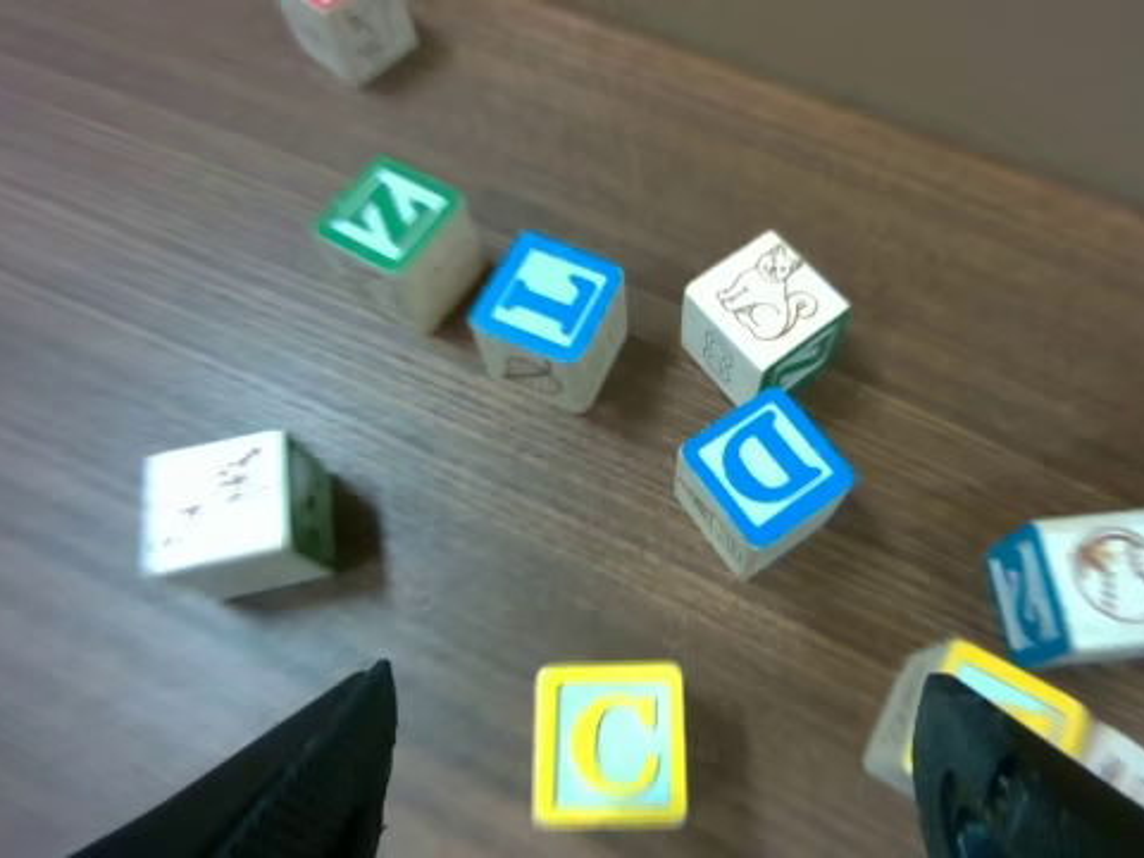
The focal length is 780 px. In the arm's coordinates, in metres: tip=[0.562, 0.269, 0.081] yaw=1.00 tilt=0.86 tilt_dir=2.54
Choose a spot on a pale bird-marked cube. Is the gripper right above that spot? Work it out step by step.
Pale bird-marked cube: at (241, 489)
Spot straight below the gripper: (642, 736)
Gap right in the image: about -0.090 m
Gap up in the image: about 0.049 m
Image right, in the arm's axes = (cos(yaw), sin(yaw)) = (cos(1.00), sin(1.00)) = (0.540, 0.841)
Image up, in the arm's axes = (-sin(yaw), cos(yaw)) = (-0.841, 0.540)
Move = gap right * image right + gap up * image up = -0.090 * (0.540, 0.841) + 0.049 * (-0.841, 0.540) = (-0.090, -0.049) m
Goal = tip + move = (0.562, 0.269) + (-0.090, -0.049) = (0.472, 0.220) m
Distance to move = sqrt((-0.090)^2 + (-0.049)^2) = 0.102 m
Lined up (within 0.02 m)? 0.102 >= 0.02, so no
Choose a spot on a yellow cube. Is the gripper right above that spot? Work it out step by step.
Yellow cube: at (611, 785)
Spot straight below the gripper: (642, 736)
Gap right in the image: about -0.006 m
Gap up in the image: about -0.010 m
Image right, in the arm's axes = (cos(yaw), sin(yaw)) = (cos(1.00), sin(1.00)) = (0.540, 0.841)
Image up, in the arm's axes = (-sin(yaw), cos(yaw)) = (-0.841, 0.540)
Move = gap right * image right + gap up * image up = -0.006 * (0.540, 0.841) + (-0.010) * (-0.841, 0.540) = (0.005, -0.010) m
Goal = tip + move = (0.562, 0.269) + (0.005, -0.010) = (0.567, 0.259) m
Distance to move = sqrt(0.005^2 + (-0.010)^2) = 0.011 m
Lined up (within 0.02 m)? 0.011 < 0.02, so yes
